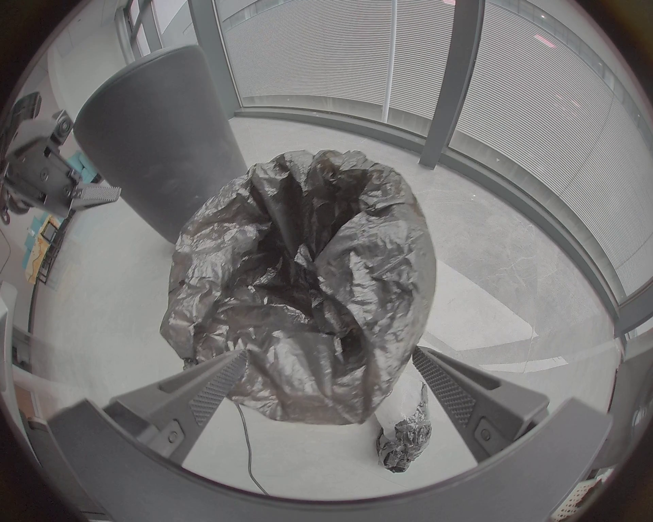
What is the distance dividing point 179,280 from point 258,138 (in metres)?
0.950

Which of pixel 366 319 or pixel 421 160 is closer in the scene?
pixel 366 319

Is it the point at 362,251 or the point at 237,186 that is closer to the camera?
the point at 362,251

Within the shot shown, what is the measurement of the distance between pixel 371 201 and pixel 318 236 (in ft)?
0.303

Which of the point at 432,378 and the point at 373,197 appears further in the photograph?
the point at 373,197

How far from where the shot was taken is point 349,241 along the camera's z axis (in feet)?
0.350

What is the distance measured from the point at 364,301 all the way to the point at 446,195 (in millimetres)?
577

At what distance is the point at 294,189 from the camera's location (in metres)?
0.171

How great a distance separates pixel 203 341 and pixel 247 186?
5.83 inches

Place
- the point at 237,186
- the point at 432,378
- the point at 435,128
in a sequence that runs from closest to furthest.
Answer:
the point at 432,378
the point at 237,186
the point at 435,128

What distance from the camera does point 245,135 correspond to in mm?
814

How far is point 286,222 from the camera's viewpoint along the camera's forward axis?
19.3cm

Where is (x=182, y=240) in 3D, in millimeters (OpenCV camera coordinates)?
(-133, -20, 133)

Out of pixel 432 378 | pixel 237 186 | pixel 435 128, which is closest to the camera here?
pixel 432 378

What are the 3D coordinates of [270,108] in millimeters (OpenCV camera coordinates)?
(-368, -1007, 898)

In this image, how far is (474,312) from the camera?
1.016 ft

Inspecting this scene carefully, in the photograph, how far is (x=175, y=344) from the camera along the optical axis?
8.5 centimetres

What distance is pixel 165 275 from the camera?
40.2 centimetres

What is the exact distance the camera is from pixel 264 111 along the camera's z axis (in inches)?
35.04

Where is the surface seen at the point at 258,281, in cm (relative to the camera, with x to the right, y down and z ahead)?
(-9.5, 2.7, 23.4)

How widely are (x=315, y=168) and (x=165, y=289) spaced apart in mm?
525

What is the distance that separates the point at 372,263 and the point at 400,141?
777mm

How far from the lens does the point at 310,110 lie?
2.620 feet
